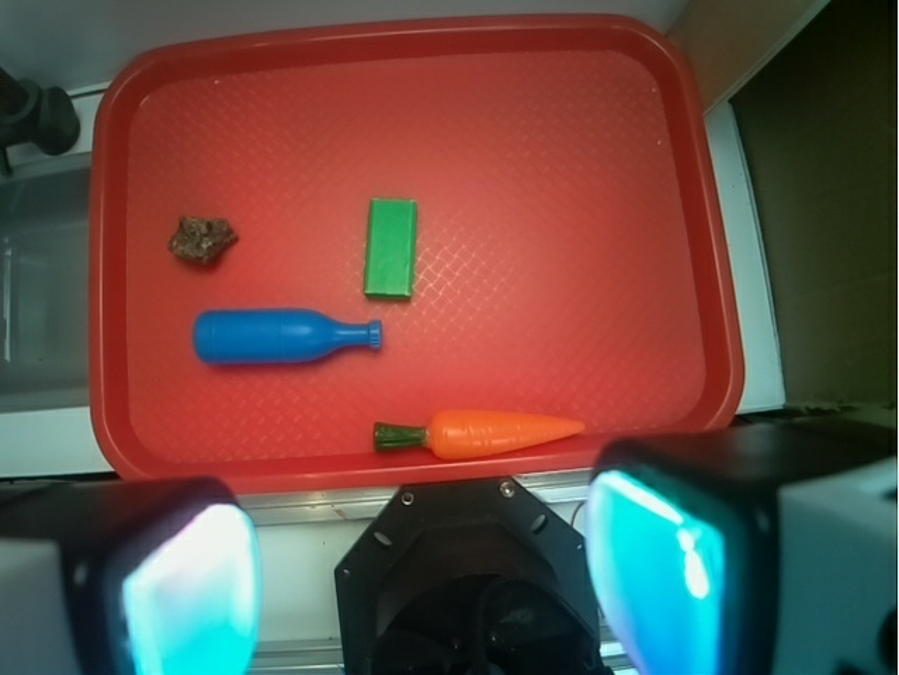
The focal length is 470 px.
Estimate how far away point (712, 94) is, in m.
0.276
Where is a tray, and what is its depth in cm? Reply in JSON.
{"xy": [604, 170], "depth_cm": 29.7}
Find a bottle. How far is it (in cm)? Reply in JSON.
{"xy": [281, 339], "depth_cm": 26.5}
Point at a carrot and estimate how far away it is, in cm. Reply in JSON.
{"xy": [485, 431], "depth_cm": 26.6}
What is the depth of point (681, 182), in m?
0.296
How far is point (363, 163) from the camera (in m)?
0.295
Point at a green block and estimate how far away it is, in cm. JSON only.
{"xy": [392, 246], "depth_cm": 27.8}
